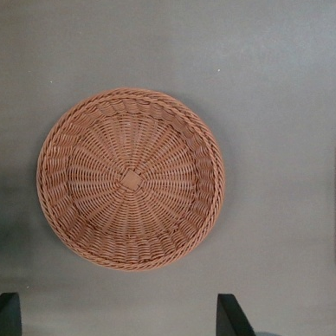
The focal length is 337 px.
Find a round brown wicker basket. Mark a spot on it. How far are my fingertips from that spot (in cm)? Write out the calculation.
Where the fingertips would meet: pixel (121, 299), depth: about 16.3 cm
Round brown wicker basket: pixel (131, 177), depth: about 56.0 cm
Ahead = object depth - fingertip depth = 56.0 - 16.3 = 39.7 cm
Right of the fingertips: about -1.3 cm
Down from the fingertips: about -7.6 cm
Distance = sqrt(ahead^2 + right^2 + down^2) = sqrt(39.7^2 + (-1.3)^2 + (-7.6)^2) = 40.4 cm
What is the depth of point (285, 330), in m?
0.651
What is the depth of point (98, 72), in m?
0.533
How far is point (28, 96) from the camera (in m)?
0.545
